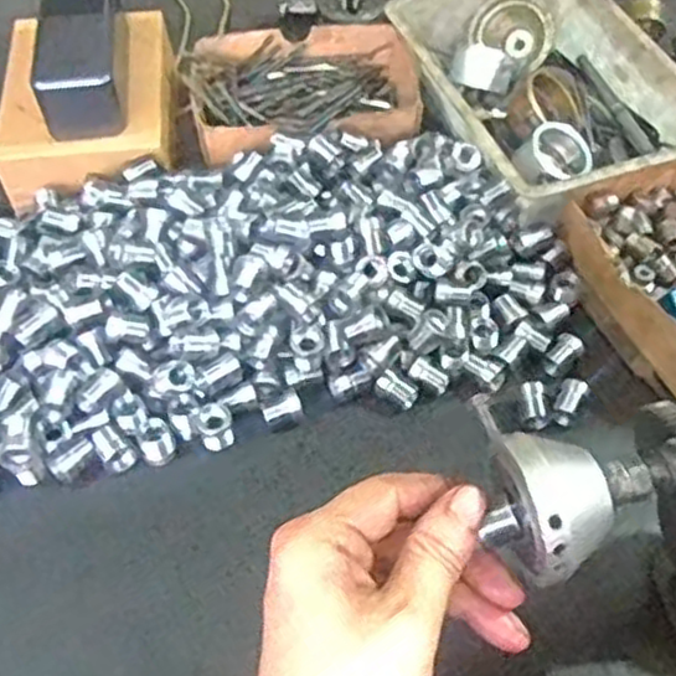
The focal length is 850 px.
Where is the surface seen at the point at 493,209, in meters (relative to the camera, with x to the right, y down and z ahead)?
(0.108, -0.090, 0.586)

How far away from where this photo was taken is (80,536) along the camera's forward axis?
0.48m

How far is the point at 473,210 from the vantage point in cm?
57.5

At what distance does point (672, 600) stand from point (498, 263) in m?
0.25

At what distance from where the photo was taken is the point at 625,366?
1.774 feet

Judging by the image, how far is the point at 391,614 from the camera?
264mm

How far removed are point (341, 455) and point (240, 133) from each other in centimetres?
25.8

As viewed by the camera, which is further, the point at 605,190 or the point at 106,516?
the point at 605,190

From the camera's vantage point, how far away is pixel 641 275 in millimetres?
564

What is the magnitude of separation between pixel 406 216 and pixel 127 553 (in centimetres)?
26.8

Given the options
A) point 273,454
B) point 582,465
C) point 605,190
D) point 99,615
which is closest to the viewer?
point 582,465

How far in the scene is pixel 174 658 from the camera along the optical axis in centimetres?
44.6

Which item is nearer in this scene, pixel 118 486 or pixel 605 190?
pixel 118 486

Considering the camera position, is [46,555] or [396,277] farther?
[396,277]

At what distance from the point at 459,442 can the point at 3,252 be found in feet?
1.09

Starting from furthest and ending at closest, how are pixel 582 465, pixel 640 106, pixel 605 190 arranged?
pixel 640 106, pixel 605 190, pixel 582 465

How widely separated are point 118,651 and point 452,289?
0.928 ft

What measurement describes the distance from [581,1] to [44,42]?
0.43 meters

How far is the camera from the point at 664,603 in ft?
1.42

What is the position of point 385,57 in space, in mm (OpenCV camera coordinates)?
(40, -236, 710)

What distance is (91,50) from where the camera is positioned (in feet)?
1.92

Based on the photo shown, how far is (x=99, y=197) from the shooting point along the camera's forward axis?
57.6 centimetres

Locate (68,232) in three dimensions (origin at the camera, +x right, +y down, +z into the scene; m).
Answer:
(-0.179, -0.070, 0.570)
